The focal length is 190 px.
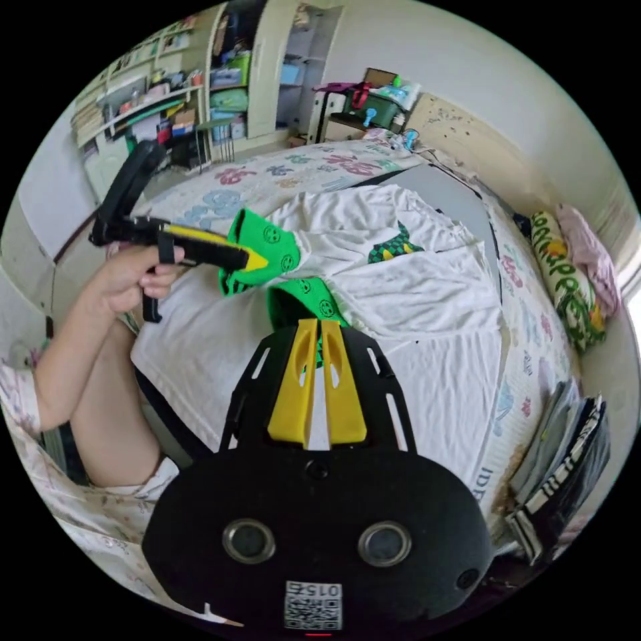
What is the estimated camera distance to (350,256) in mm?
956

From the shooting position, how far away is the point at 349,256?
955 mm

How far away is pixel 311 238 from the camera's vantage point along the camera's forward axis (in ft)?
3.269

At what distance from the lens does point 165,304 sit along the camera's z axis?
76.6cm

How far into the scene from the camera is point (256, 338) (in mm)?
750
